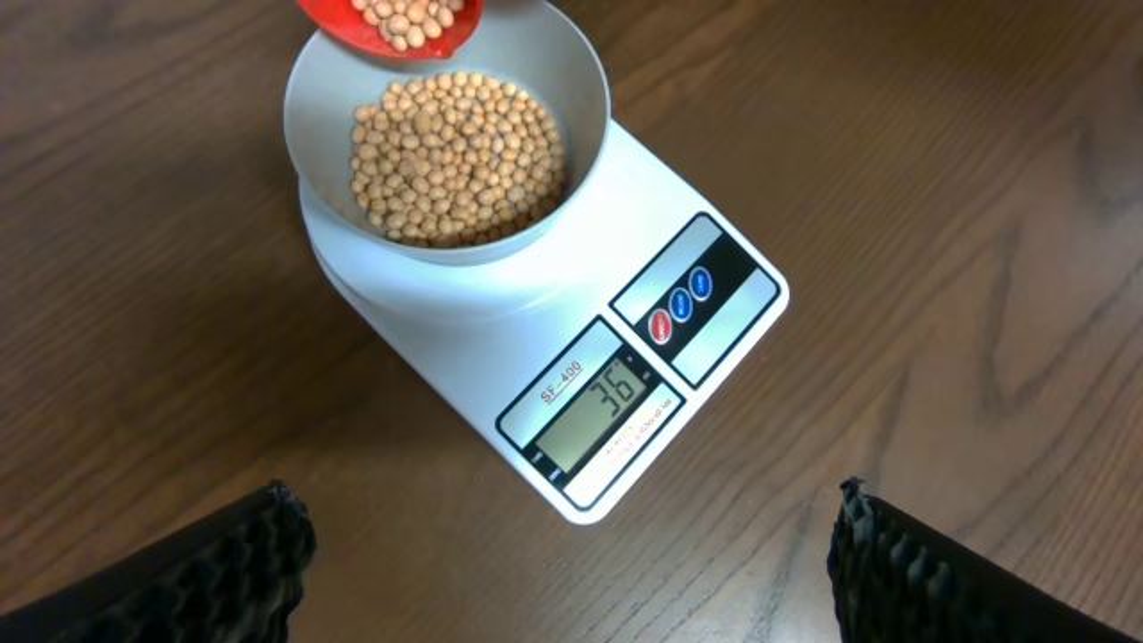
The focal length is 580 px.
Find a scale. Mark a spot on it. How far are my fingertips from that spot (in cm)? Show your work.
Where the fingertips would meet: pixel (571, 527), depth ≈ 9.5 cm
Scale: pixel (577, 340), depth ≈ 25.8 cm
Ahead = object depth - fingertip depth = 25.8 - 9.5 = 16.3 cm
Right of the fingertips ≈ 0.1 cm
Down from the fingertips ≈ -2.5 cm
Straight-line distance = √(ahead² + right² + down²) = √(16.3² + 0.1² + (-2.5)²) = 16.5 cm
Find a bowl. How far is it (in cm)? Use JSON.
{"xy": [529, 47], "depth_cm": 24.7}
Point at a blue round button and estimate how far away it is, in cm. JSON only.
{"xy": [700, 283], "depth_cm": 27.3}
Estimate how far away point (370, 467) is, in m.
0.256
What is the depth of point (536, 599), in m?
0.247
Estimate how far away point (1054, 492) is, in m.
0.278
